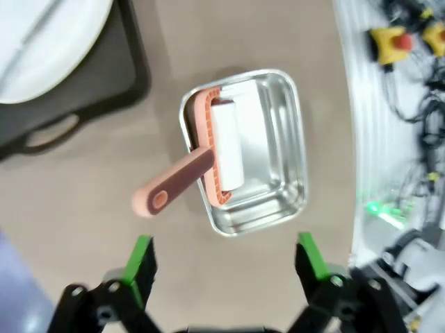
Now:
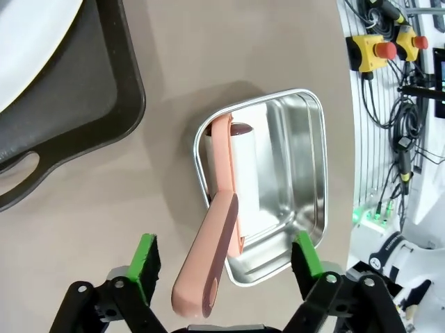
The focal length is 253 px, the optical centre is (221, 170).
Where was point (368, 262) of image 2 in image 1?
[380, 255]
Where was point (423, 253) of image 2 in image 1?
[437, 254]
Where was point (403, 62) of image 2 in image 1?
[433, 57]
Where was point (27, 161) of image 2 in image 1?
[68, 121]
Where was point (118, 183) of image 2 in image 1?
[134, 142]
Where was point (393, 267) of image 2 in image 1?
[403, 264]
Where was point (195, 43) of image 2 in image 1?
[194, 37]
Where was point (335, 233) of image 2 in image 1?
[334, 214]
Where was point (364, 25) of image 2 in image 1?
[388, 19]
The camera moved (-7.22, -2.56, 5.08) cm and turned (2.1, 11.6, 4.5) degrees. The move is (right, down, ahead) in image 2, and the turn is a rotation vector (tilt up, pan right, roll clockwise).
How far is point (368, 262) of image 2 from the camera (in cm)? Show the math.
Match in image 1: (380, 255)
Lens distortion: too large to triangulate
Estimated depth ≈ 57.5 cm
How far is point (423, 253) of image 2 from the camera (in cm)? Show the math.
Match in image 1: (437, 254)
Lens distortion: too large to triangulate
Estimated depth ≈ 45.7 cm
